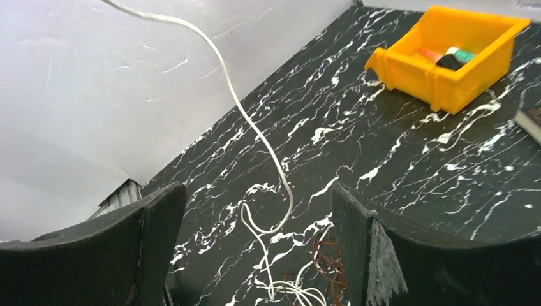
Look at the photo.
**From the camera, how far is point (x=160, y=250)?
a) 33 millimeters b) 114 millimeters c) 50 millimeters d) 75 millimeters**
b

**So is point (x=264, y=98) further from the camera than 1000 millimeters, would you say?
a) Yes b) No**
b

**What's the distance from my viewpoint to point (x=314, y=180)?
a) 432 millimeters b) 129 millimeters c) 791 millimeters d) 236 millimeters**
a

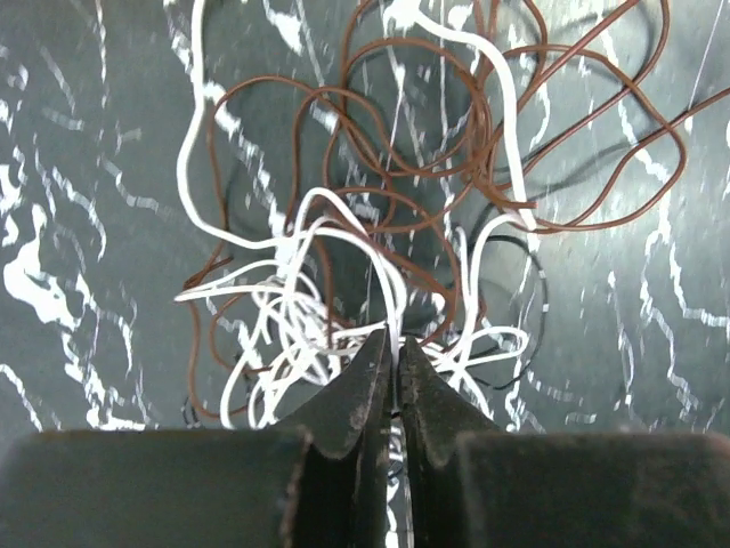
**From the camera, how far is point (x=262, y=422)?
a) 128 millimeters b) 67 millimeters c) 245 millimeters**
c

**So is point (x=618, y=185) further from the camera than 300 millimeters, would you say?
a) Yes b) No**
b

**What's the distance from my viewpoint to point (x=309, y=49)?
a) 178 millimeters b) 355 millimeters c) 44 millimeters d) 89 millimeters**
a

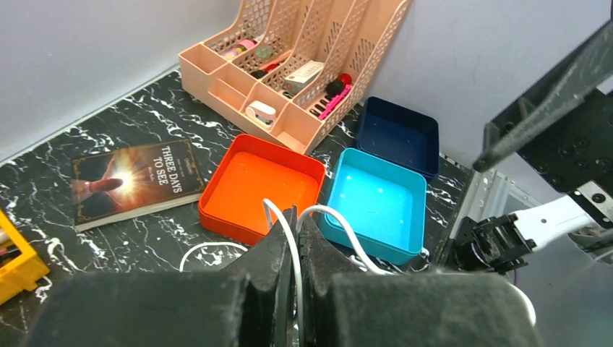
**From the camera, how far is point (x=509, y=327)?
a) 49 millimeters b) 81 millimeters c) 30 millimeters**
c

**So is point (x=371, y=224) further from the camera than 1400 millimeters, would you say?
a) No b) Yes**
a

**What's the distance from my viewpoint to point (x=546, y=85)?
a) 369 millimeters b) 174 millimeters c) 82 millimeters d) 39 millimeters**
b

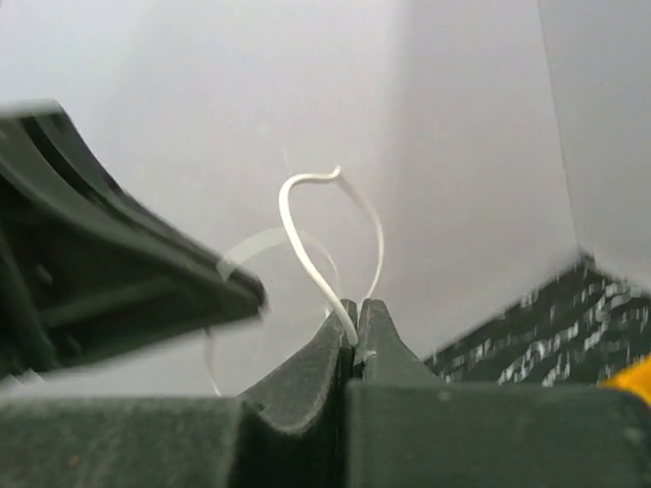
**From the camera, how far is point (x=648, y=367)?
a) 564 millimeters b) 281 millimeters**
a

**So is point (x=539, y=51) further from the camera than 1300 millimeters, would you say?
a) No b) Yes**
a

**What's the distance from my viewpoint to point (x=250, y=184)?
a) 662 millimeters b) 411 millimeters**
a

